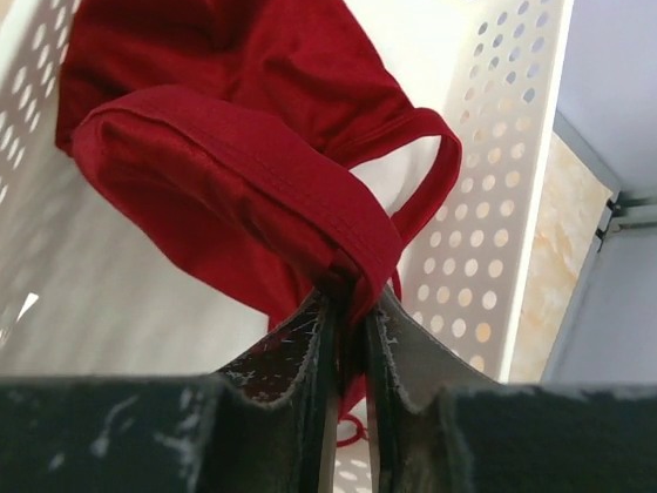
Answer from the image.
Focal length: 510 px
Q1. what sideways move puts the gripper in line with the white basket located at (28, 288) (inches)? Tell me briefly.
A1. Roughly 5.2 inches left for the white basket.

Q2. Along the approach vector, what's the offset from the TCP to the white basket (inches)? Tell me briefly.
A2. Roughly 1.1 inches ahead of the tips.

